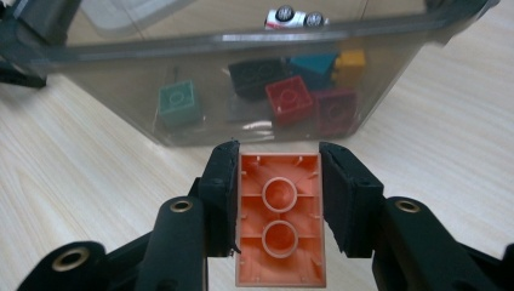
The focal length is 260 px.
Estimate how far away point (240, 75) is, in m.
0.144
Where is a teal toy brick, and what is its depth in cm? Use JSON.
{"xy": [178, 112], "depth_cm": 18.3}
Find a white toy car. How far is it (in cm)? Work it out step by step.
Pixel: (284, 18)
Edge pixels: (266, 18), (321, 14)
Span in the image = √((321 − 266)² + (18 − 14)²) = 55 px
Actual span ≈ 4.9 cm
Distance = focal length × actual span ÷ span in the image = 260 × 4.9 ÷ 55 = 23.2 cm
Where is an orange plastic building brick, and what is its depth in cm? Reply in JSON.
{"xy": [280, 238], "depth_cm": 8.9}
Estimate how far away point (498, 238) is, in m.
0.182
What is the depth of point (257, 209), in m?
0.093
